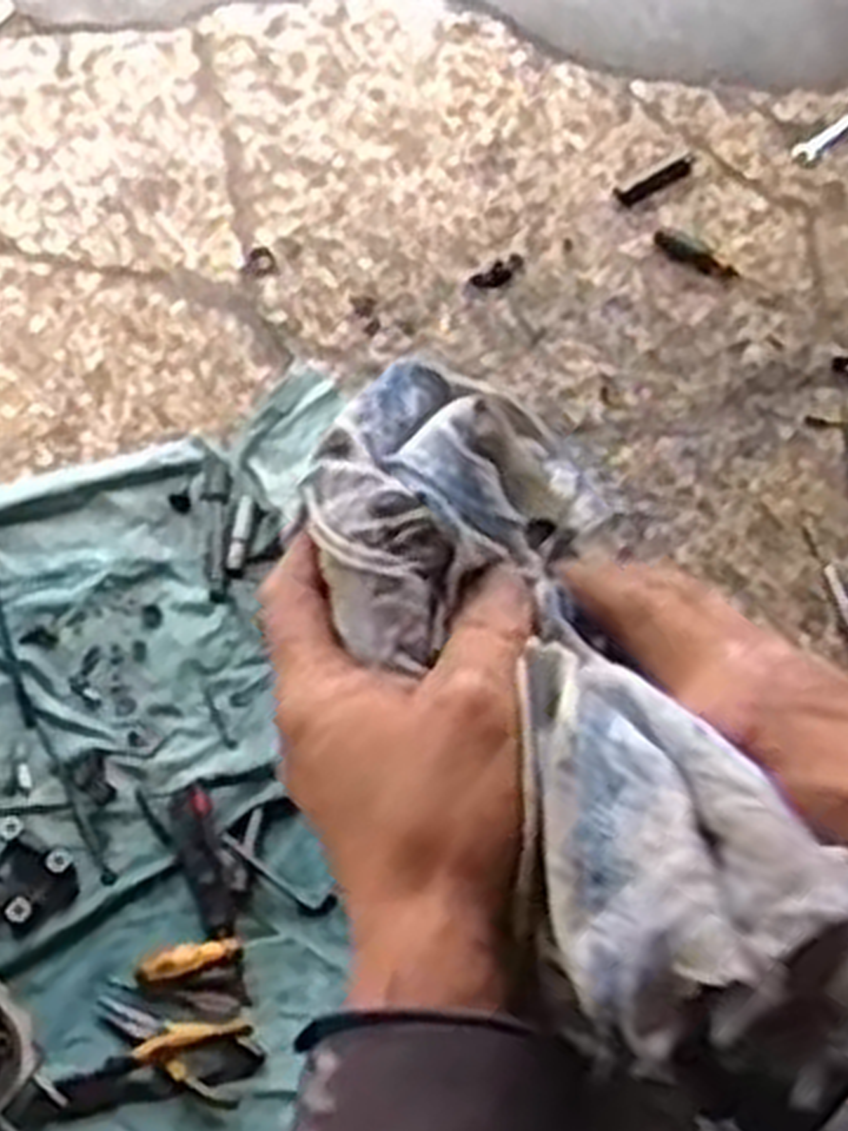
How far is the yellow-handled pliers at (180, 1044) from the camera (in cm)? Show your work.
Opposite edges: (99, 1018), (263, 1047)
Physical size across the line of sight ≈ 14.7 cm
Apparent size = sqrt((263 - 99)^2 + (1047 - 1018)^2) = 167 px
Focal length ≈ 1540 px
Distance from the camera = focal length * physical size / apparent size = 1540 * 14.7 / 167 = 135.6 cm
